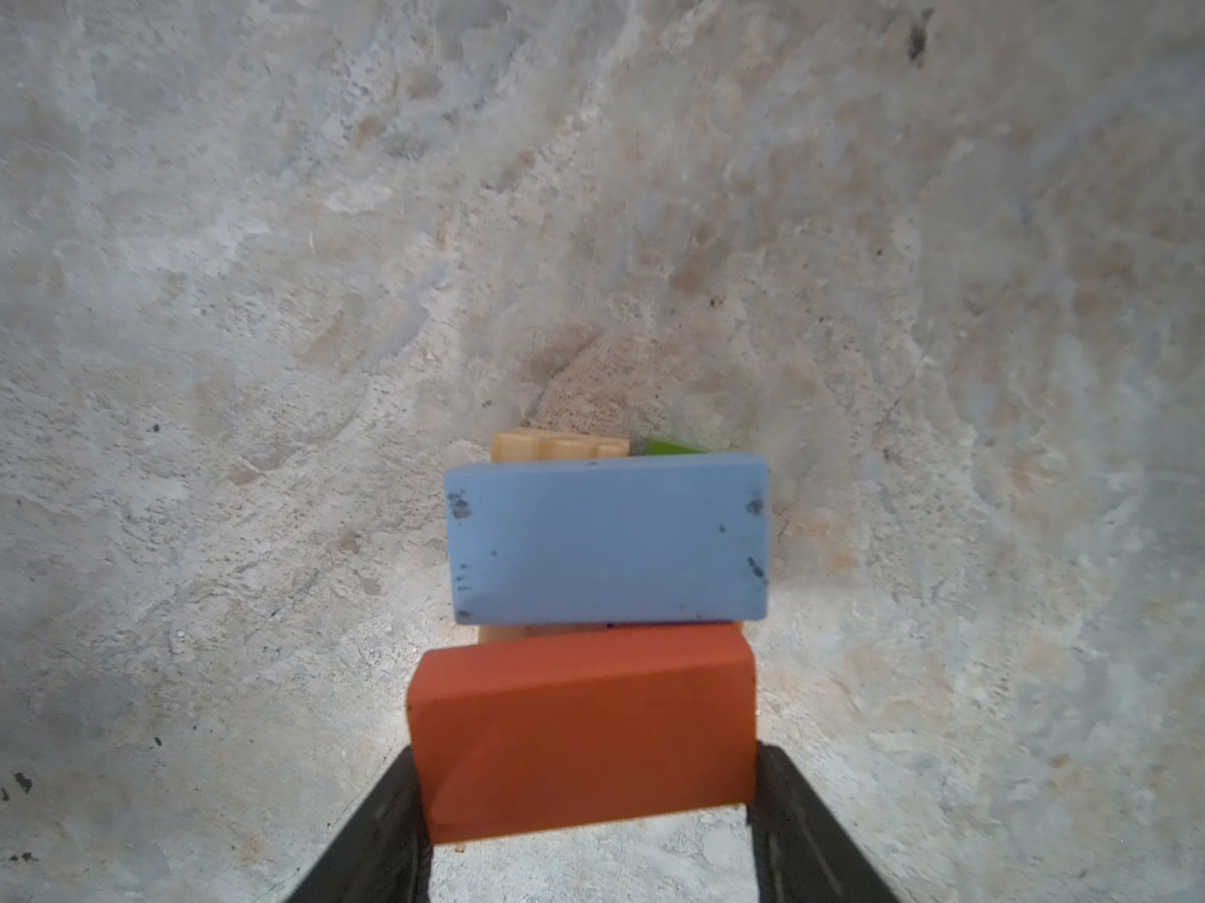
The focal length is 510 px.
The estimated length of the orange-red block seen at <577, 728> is 2 inches.
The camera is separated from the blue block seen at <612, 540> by 4 inches.
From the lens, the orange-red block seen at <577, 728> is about 3 inches away.
